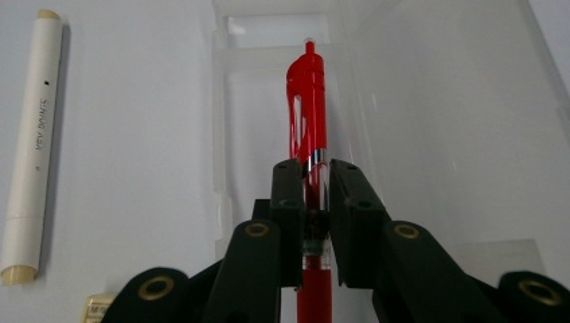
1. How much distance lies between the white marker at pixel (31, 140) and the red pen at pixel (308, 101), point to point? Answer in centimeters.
About 14.1 cm
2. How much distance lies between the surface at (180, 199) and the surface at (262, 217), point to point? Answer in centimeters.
About 8.4 cm
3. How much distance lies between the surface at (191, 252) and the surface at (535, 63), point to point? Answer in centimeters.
About 22.8 cm
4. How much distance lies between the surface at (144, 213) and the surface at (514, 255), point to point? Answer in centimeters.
About 18.4 cm
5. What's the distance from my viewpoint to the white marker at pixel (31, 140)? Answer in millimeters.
About 142 mm
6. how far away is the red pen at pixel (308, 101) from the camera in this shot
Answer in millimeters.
About 94 mm
